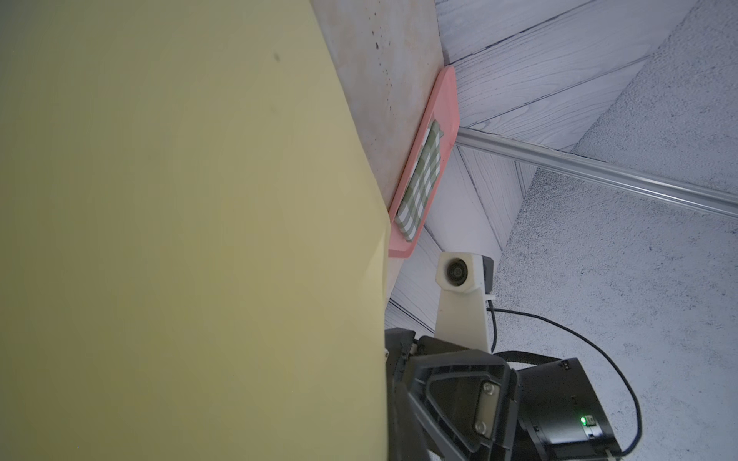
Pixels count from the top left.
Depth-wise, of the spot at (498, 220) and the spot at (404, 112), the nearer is the spot at (404, 112).
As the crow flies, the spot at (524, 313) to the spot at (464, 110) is 44.2cm.
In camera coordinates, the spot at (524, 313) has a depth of 59.0cm.
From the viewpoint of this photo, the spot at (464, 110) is 54.7cm away.
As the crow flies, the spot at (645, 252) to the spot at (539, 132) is 31.1cm.
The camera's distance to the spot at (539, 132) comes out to 52.5cm.
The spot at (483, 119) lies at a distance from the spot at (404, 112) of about 29.2cm.
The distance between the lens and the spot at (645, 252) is 52.2cm.
